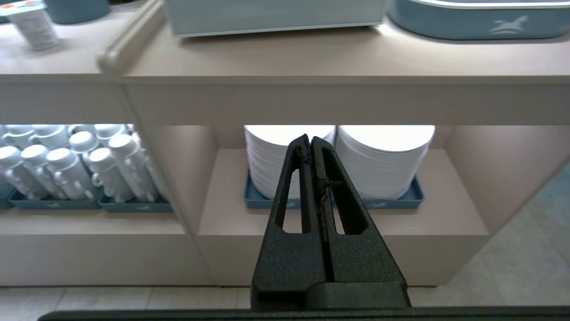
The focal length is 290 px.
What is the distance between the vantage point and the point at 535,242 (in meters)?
1.230

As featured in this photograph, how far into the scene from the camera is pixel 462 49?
0.504m

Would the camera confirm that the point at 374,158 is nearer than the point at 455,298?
Yes

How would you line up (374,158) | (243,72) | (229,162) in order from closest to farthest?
(243,72), (374,158), (229,162)

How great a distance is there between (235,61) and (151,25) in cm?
20.0

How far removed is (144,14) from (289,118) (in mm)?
338

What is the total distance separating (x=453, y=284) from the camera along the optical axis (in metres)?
1.115

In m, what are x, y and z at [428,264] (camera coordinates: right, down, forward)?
(0.465, 0.336, 0.955)

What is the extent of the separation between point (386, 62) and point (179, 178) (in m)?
0.503

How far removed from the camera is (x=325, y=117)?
1.655 ft

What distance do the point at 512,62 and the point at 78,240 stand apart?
3.645 ft

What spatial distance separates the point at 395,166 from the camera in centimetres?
75.7

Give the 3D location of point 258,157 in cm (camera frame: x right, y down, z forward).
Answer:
(-7.2, -1.1, 77.1)

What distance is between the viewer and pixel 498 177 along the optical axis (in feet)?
2.558

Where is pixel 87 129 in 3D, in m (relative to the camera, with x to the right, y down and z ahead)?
(-0.581, -0.092, 0.851)

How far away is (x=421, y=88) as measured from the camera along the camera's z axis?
0.461 metres

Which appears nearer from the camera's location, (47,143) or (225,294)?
(47,143)

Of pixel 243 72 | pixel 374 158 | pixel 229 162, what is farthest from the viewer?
pixel 229 162

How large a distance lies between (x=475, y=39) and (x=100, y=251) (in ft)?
3.619

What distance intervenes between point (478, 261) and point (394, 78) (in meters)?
1.090

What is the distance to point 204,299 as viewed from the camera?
107.5cm

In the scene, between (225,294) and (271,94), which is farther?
(225,294)

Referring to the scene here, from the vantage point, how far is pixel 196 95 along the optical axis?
47.2 cm
